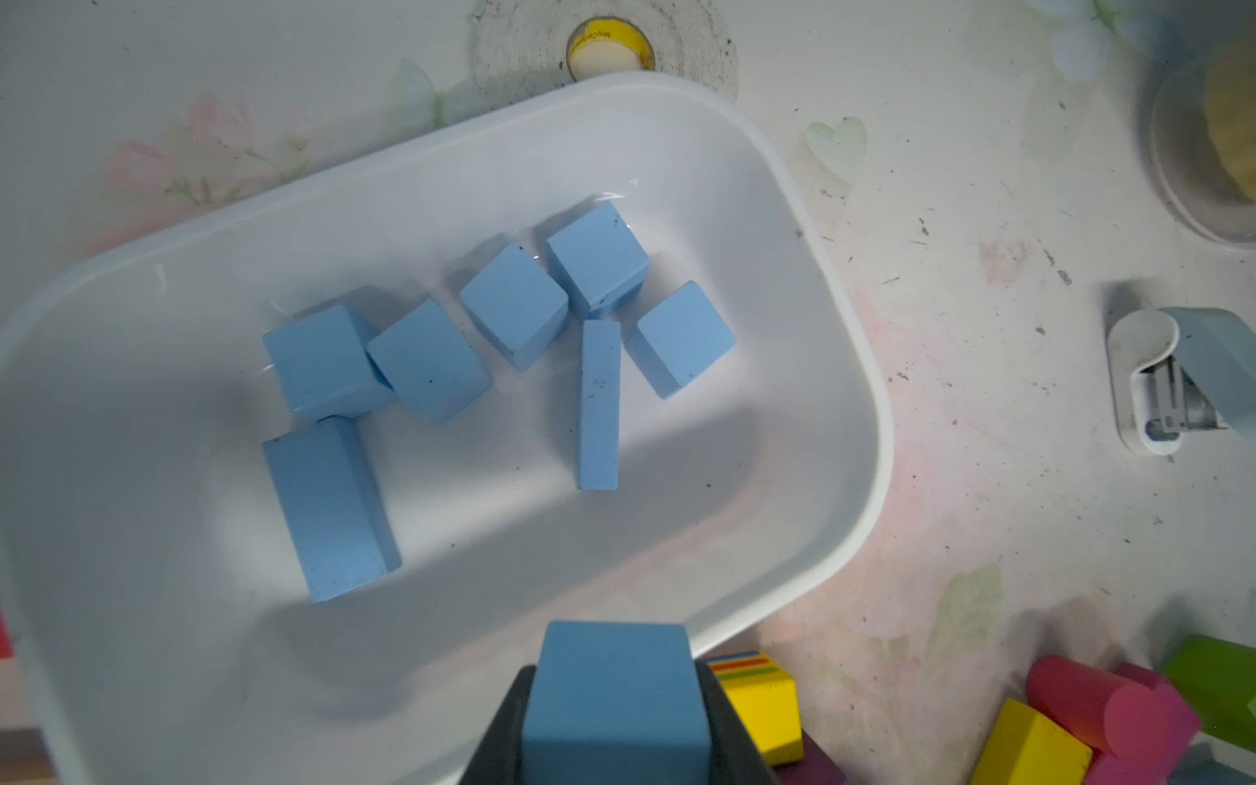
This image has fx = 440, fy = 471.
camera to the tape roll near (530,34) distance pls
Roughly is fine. 199mm
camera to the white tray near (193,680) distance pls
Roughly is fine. 142mm
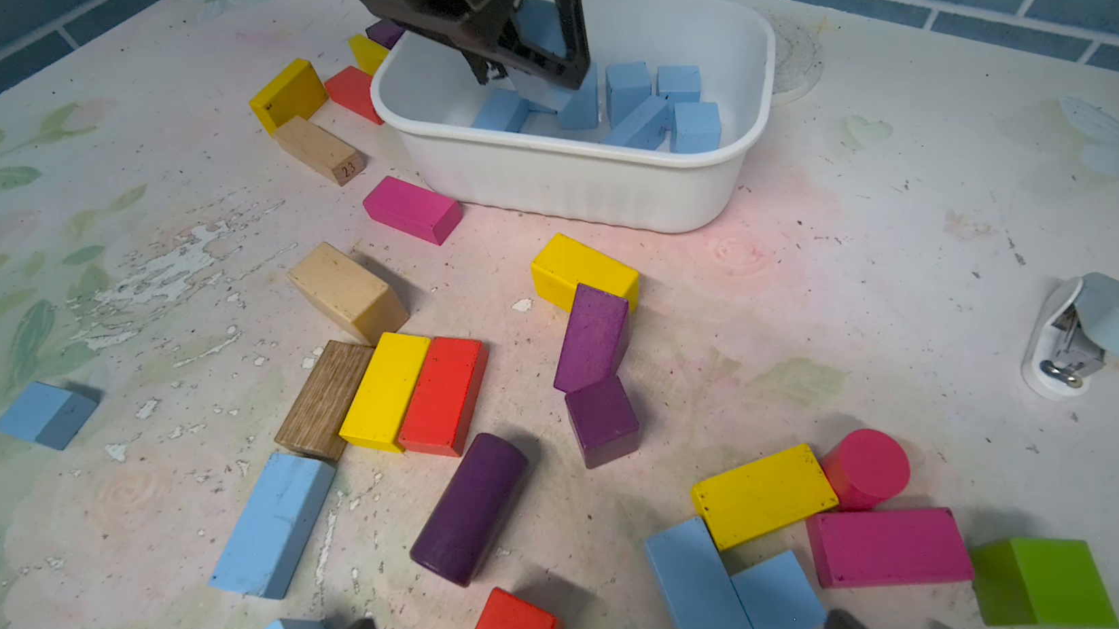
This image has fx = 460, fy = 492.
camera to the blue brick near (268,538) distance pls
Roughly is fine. 216mm
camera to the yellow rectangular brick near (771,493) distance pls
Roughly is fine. 214mm
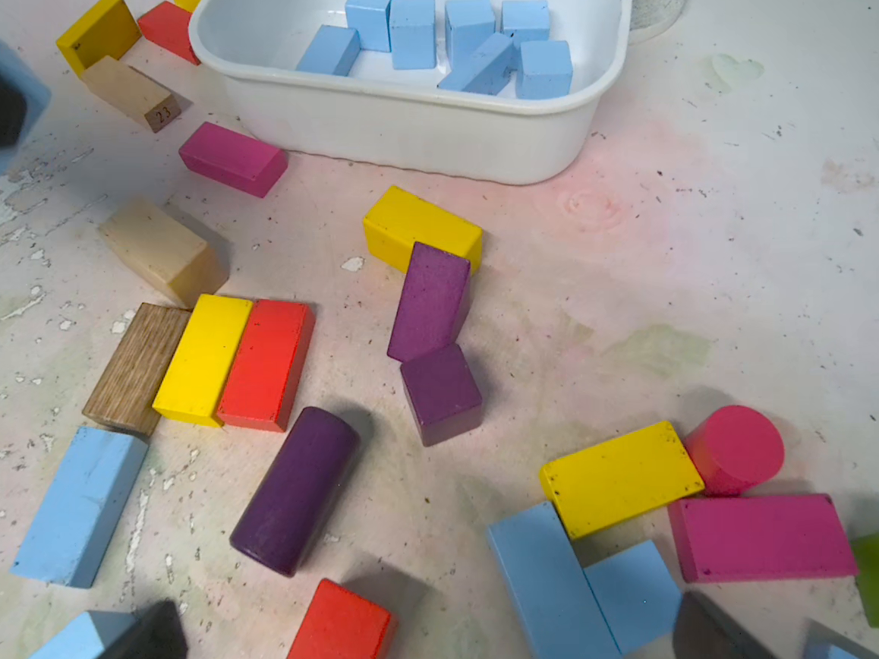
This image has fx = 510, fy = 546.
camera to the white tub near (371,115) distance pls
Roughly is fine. 283mm
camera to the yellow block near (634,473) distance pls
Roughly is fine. 213mm
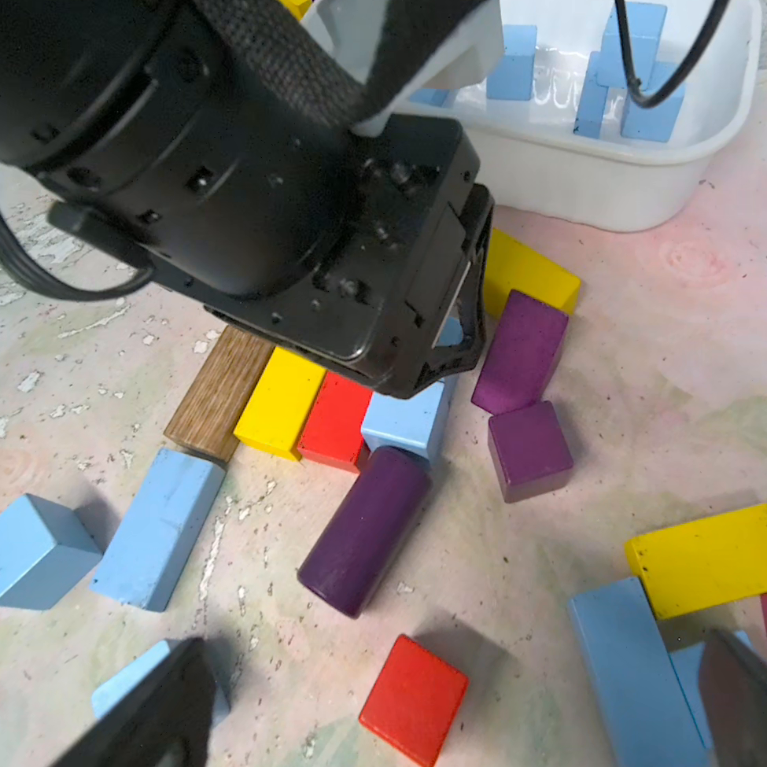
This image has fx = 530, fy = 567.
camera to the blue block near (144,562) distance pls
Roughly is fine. 223mm
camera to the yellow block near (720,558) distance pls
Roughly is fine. 210mm
